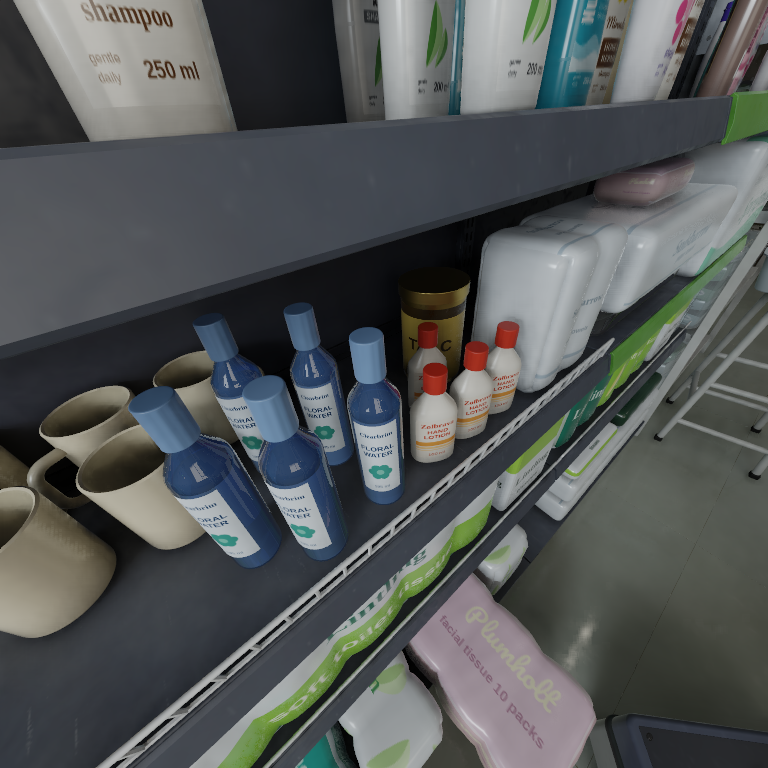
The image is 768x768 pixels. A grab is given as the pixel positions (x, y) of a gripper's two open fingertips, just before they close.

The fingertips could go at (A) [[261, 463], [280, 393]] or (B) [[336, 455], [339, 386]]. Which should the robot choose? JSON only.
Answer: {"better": "A", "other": "misses"}

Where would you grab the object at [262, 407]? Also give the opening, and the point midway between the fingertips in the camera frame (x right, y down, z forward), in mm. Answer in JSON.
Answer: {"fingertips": [[247, 440], [310, 418]], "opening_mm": 41, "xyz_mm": [-67, 29, 199]}

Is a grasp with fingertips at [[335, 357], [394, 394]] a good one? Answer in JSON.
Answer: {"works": true}

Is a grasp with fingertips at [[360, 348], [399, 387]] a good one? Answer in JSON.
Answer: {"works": true}

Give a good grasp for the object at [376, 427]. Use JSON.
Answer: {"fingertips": [[340, 377], [399, 370]]}

